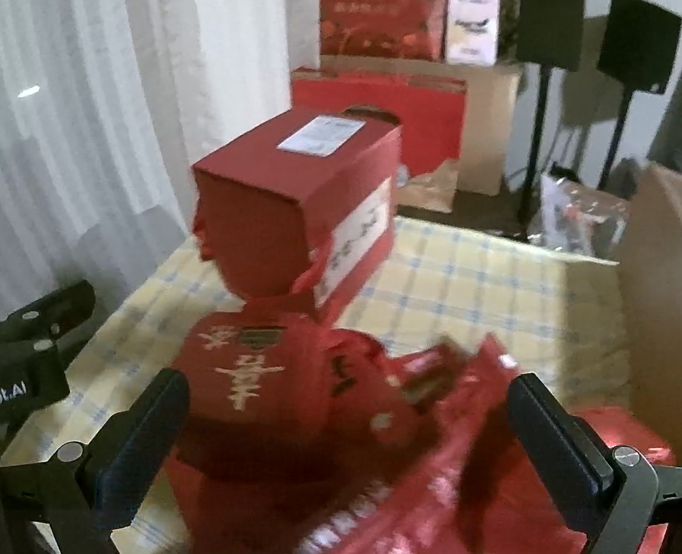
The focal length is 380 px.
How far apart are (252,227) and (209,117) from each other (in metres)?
0.236

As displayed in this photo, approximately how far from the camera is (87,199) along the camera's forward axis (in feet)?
1.173

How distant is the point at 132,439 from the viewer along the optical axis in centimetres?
6.9

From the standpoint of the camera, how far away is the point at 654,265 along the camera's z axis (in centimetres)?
22.1

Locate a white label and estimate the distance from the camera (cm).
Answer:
[354, 240], 23.5 cm

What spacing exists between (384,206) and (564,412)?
199mm

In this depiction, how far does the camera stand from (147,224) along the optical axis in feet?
1.397

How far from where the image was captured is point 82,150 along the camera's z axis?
319 millimetres

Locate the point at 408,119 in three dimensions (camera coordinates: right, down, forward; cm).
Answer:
(10.5, -24.4, 54.8)

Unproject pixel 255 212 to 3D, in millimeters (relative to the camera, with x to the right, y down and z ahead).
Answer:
(-45, -33, 191)

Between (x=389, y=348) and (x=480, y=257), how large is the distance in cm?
11.7

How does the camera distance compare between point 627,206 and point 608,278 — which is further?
point 627,206

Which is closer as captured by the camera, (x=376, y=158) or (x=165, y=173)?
(x=376, y=158)

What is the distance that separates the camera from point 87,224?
37.8 centimetres

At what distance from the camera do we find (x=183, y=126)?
360 millimetres

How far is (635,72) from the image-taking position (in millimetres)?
537

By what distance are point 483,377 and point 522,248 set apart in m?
0.166

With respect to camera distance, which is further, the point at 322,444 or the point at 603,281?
the point at 603,281
